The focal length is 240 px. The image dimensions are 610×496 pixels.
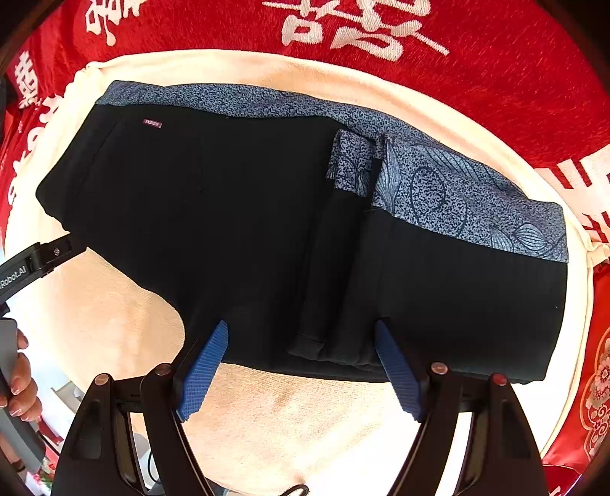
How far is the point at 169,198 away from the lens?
6.60 inches

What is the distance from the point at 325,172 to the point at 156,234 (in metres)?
0.142

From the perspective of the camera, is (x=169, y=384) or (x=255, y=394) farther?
(x=255, y=394)

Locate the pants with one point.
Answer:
[236, 237]

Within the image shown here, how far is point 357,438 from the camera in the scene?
143mm

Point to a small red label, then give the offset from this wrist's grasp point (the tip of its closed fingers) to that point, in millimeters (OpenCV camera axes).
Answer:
(152, 123), offset (-151, -174, 39)

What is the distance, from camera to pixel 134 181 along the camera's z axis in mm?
171

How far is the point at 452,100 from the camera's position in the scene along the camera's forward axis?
0.146 m

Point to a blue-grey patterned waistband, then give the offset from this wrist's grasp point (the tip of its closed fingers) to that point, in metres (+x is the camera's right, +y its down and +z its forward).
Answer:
[457, 194], offset (0.107, -0.082, 0.003)

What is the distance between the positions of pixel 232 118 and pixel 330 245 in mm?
142

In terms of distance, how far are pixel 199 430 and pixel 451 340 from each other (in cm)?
21.8

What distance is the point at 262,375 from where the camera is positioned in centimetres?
15.8

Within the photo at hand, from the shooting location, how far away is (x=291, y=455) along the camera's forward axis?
14.3 centimetres

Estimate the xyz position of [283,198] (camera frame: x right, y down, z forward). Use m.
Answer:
(-0.013, -0.043, 0.157)

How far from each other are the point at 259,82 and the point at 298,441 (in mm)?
323

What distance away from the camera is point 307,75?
0.166m

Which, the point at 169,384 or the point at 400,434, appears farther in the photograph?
the point at 400,434

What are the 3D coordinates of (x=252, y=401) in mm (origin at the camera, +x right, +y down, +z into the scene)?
(-39, 109, 155)

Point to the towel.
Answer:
(305, 416)

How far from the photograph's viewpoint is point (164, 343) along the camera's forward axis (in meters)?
0.173
